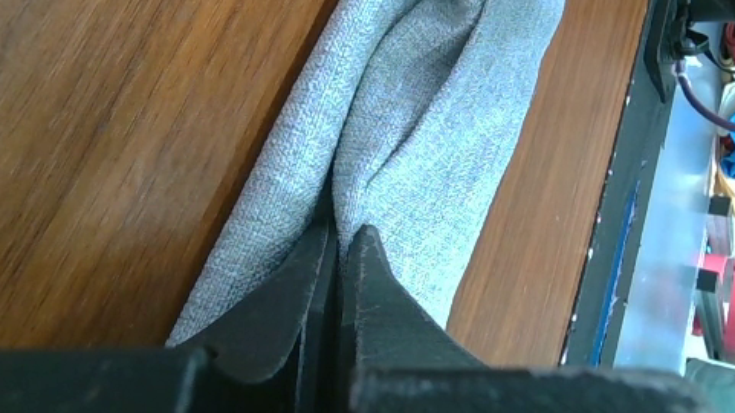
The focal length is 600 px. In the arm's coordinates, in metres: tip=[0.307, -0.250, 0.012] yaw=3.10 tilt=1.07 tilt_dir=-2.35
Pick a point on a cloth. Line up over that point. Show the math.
Cloth: pixel (413, 92)
Where the gripper would land: (317, 228)
Offset right in the image ≈ 0.017 m
Offset up in the image ≈ 0.035 m
Image right, in the arm's axes = (cos(yaw), sin(yaw)) = (cos(3.10), sin(3.10)) = (-0.999, 0.042)
Image up, in the arm's axes = (-sin(yaw), cos(yaw)) = (-0.042, -0.999)
Move = offset right × image right + offset up × image up = 0.017 × (-0.999, 0.042) + 0.035 × (-0.042, -0.999) = (-0.018, -0.034) m
Goal = tip + move = (0.307, -0.250) + (-0.018, -0.034) = (0.289, -0.284) m
Distance to move = √((-0.018)² + (-0.034)²) = 0.038 m
Already lined up (within 0.02 m)? 0.038 ≥ 0.02, so no
